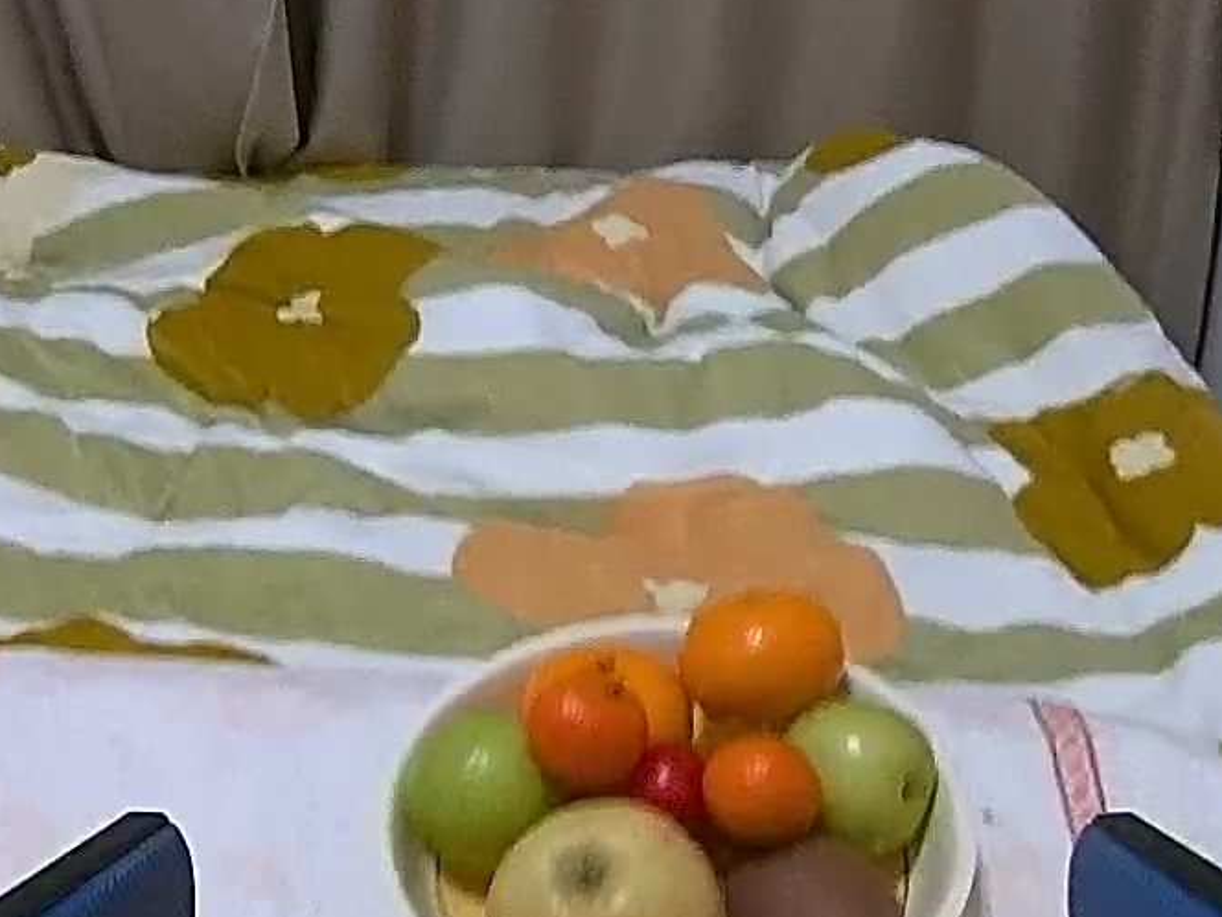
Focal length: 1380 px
how wide the green apple at (871,761) is? Answer in m. Number only. 0.040
What's the distance between the green apple at (871,761) and the large orange at (759,652)? Answer in m. Number only. 0.057
real length of the green apple at (871,761)? Answer in m. Number only. 0.057
